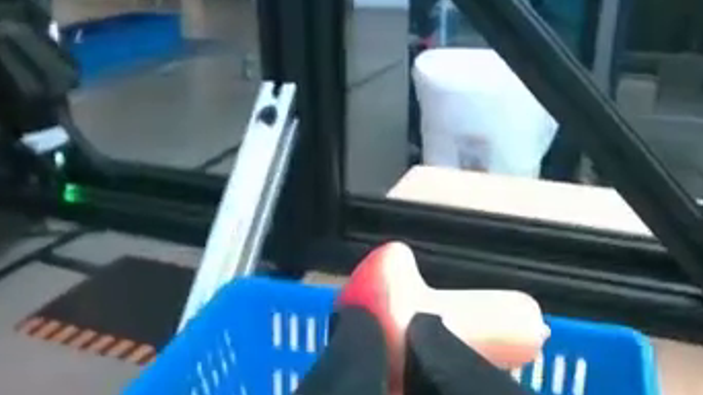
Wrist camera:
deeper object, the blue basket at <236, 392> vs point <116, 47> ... Point <116, 47>
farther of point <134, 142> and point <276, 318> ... Point <134, 142>
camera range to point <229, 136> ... 3.02 m
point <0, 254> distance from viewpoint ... 2.26 m
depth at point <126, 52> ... 3.52 m
